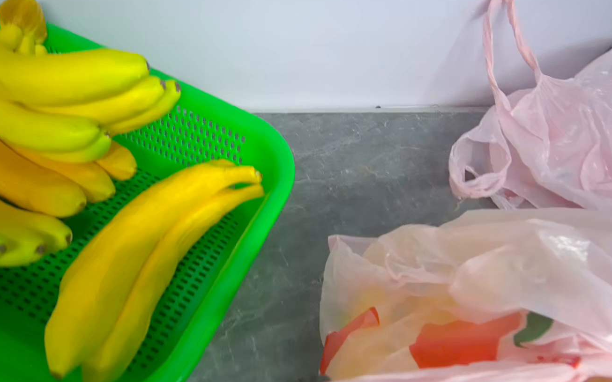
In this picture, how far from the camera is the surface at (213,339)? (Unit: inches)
10.8 inches.
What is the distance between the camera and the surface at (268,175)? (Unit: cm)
The camera is 30.0 centimetres from the surface at (268,175).
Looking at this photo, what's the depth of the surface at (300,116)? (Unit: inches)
Around 18.9 inches.
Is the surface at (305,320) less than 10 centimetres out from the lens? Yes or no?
No.
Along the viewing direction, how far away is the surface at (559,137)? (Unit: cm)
It's roughly 43.6 centimetres from the lens.
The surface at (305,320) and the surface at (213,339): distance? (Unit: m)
approx 0.088 metres
